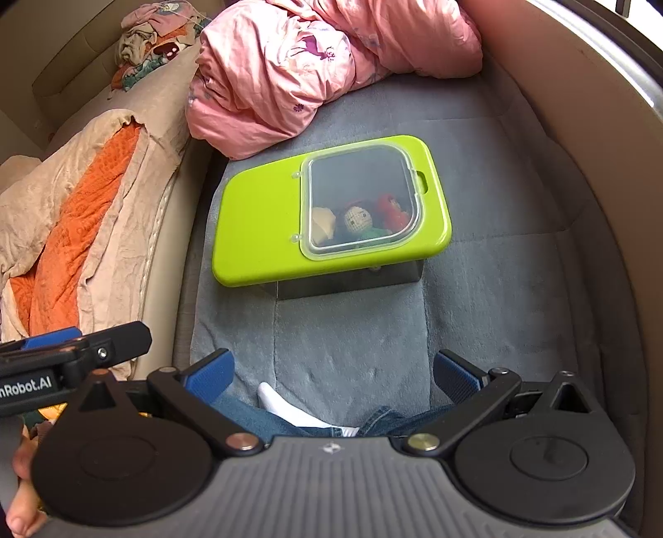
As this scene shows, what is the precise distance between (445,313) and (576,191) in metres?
0.367

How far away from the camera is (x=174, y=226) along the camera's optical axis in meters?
1.020

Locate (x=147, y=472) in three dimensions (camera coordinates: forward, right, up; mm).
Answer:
(41, -35, -35)

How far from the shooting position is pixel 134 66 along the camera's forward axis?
1.095 m

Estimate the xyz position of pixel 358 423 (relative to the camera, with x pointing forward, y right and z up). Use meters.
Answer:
(0.478, 0.039, -0.237)

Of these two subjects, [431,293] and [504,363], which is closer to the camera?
[504,363]

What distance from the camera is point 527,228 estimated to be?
19.88 inches

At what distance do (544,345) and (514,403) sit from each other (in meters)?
0.461

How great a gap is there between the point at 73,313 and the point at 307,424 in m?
0.627

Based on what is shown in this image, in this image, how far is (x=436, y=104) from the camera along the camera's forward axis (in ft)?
2.256

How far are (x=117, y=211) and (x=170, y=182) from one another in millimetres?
309

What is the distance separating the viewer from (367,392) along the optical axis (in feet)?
1.617

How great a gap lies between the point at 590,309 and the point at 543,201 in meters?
0.241

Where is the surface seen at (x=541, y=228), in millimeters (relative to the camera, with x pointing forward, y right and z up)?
(497, 402, 105)

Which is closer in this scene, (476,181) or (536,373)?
(536,373)

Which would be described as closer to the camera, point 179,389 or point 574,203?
point 179,389

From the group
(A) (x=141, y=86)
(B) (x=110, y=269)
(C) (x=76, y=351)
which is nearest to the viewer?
(C) (x=76, y=351)

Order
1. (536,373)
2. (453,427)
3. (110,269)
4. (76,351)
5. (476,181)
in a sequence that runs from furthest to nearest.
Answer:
1. (110,269)
2. (476,181)
3. (536,373)
4. (76,351)
5. (453,427)

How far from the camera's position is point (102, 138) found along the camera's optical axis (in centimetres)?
70.8

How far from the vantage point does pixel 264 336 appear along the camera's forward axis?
57.1cm

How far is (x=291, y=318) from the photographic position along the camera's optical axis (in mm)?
575

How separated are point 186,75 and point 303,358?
1.324 m

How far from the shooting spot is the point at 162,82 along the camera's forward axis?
962 millimetres
